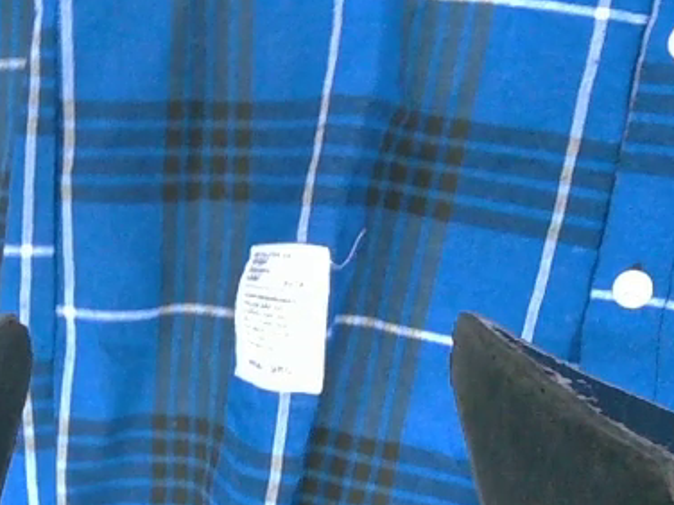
**the depth at the white cloth tag @ [284, 314]?
[A] 48.8 cm
[B] 34.3 cm
[C] 17.0 cm
[D] 24.1 cm**
D

**If you stretched a string from the shirt @ [436, 153] straight to the white cloth tag @ [284, 314], how long would it be?
[A] 8.1 cm
[B] 4.2 cm**
A

**the depth at the shirt @ [436, 153]?
[A] 39.1 cm
[B] 17.3 cm
[C] 58.8 cm
[D] 26.1 cm**
D

**Give the depth of the spot at pixel [312, 351] relative to the camera.
[A] 7.2 cm
[B] 23.8 cm
[C] 13.0 cm
[D] 43.4 cm**
B

**What distance is there between the spot at pixel [561, 172] and the spot at pixel [312, 351]?
[A] 5.4 cm
[B] 10.9 cm**
B

**Report the depth value at the spot at pixel [242, 45].
[A] 17.9 cm
[B] 25.8 cm**
B

